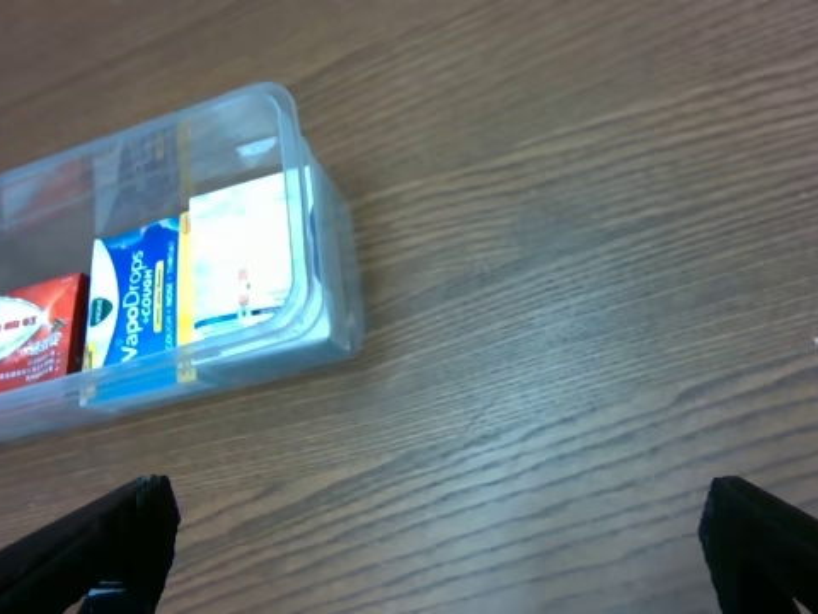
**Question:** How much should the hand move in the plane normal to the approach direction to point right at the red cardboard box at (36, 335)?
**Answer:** left by 0.25 m, then down by 0.09 m

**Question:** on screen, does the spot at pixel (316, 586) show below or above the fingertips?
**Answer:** below

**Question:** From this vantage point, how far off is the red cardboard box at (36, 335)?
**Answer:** around 0.35 m

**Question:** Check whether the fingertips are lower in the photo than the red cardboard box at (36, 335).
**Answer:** yes

